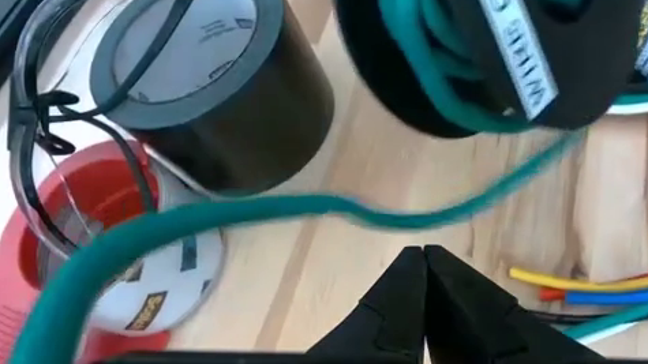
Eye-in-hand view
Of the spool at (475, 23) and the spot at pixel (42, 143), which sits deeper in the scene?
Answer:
spot at pixel (42, 143)
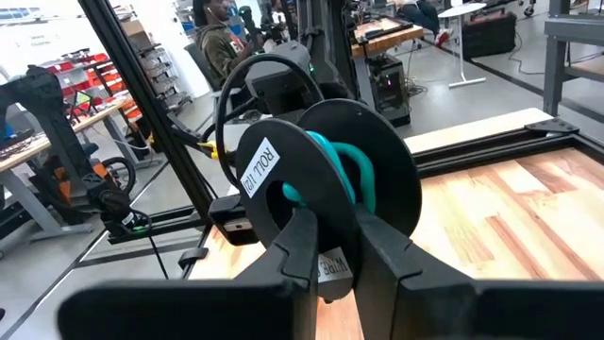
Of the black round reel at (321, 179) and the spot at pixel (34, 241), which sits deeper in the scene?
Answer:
spot at pixel (34, 241)
